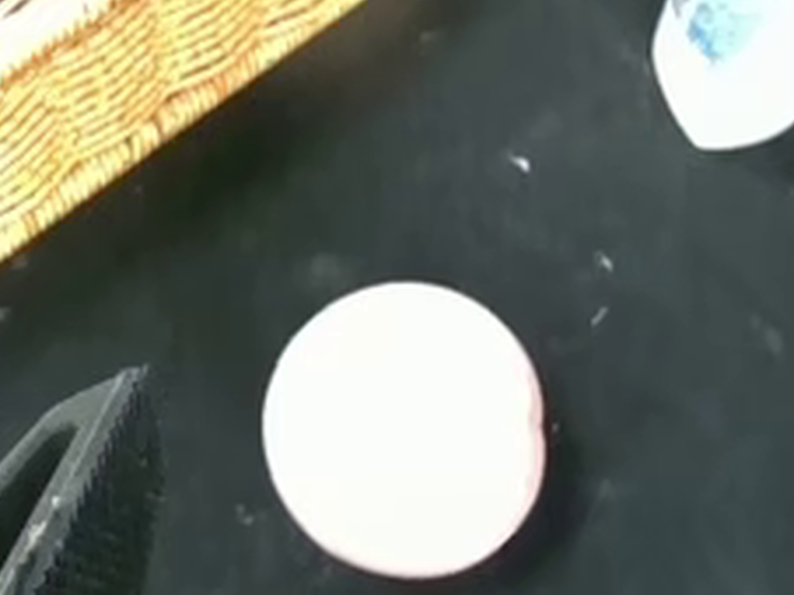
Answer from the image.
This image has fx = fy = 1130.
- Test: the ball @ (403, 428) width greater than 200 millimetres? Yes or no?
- no
